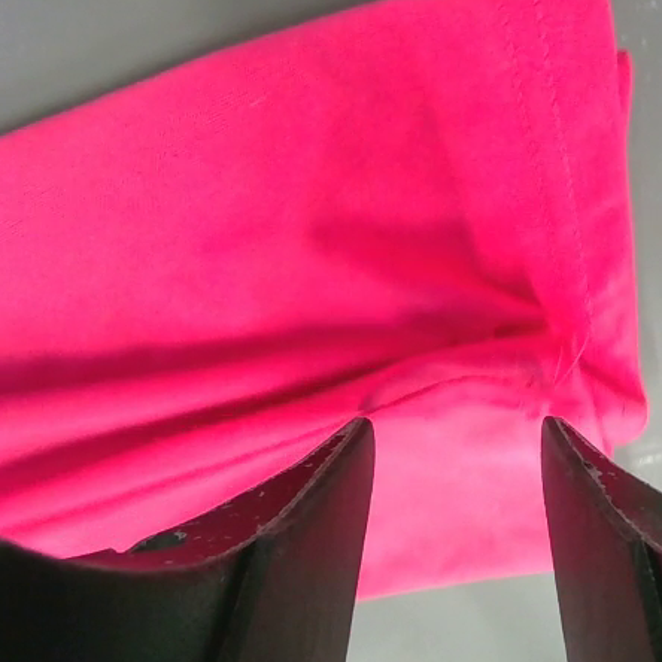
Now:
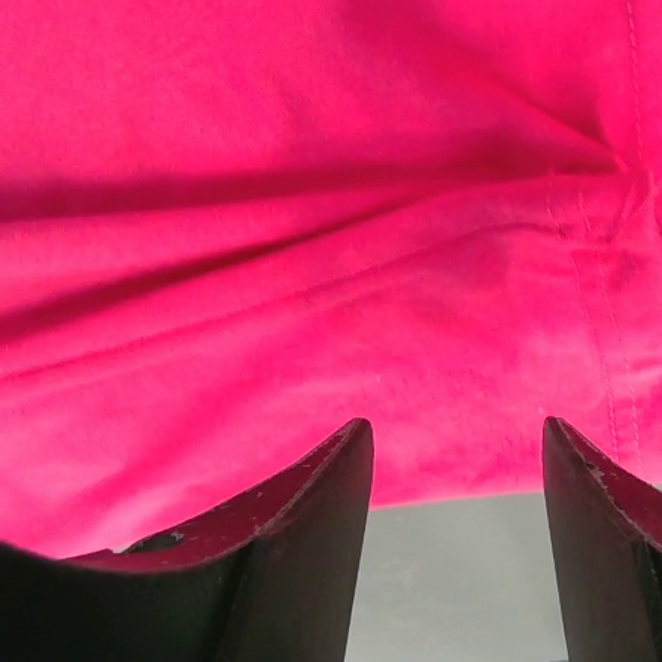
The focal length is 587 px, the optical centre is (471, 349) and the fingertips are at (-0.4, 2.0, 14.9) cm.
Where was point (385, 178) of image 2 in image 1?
[345, 345]
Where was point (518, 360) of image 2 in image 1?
[473, 471]
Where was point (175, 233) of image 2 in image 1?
[159, 393]
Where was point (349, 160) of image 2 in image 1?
[312, 333]
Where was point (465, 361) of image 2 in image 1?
[428, 476]
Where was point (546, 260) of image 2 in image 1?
[492, 396]
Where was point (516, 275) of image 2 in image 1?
[469, 412]
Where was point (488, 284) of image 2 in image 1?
[443, 418]
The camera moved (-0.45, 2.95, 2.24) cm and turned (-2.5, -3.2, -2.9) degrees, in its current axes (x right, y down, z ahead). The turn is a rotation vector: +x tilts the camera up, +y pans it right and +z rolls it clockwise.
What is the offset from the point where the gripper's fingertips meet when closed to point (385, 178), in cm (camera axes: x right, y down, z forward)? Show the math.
Match in image 1: (345, 345)
Lens distortion: small
Without the rotation = (345, 345) rotated by (2.5, 3.2, 2.9) degrees = (380, 314)
Disparity in y = 314 - 178 = 136 px
Pixels from centre = 314 - 349 = -35 px
Depth = (focal length · move down - pixels from centre · move ahead) / disparity = (587 · 2.95 - (-35) · 2.24) / 136 = (1731.65 - (-78.4)) / 136 = 1810.05 / 136 = 13.3 cm
Right of the camera = (x - centre x) · depth / focal length = (385 - 471) · 13.3 / 587 = -1.9 cm
Down from the camera = (y - centre y) · depth / focal length = (178 - 349) · 13.3 / 587 = -3.9 cm
Offset = (right, down, depth) - fingertips = (-1.9, -3.9, 13.3) - (-0.4, 2.0, 14.9) = (-1.5, -5.9, -1.6) cm
Between the fingers? no
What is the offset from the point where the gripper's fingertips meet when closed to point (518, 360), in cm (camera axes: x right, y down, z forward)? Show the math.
Match in image 1: (473, 471)
Lens distortion: small
Without the rotation = (473, 471) rotated by (2.5, 3.2, 2.9) degrees = (500, 445)
Disparity in y = 445 - 360 = 85 px
Pixels from centre = 445 - 349 = 96 px
Depth = (focal length · move down - pixels from centre · move ahead) / disparity = (587 · 2.95 - 96 · 2.24) / 85 = (1731.65 - 215.04) / 85 = 1516.61 / 85 = 17.8 cm
Right of the camera = (x - centre x) · depth / focal length = (518 - 471) · 17.8 / 587 = 1.4 cm
Down from the camera = (y - centre y) · depth / focal length = (360 - 349) · 17.8 / 587 = 0.3 cm
Offset = (right, down, depth) - fingertips = (1.4, 0.3, 17.8) - (-0.4, 2.0, 14.9) = (1.8, -1.7, 2.9) cm
Between the fingers? no
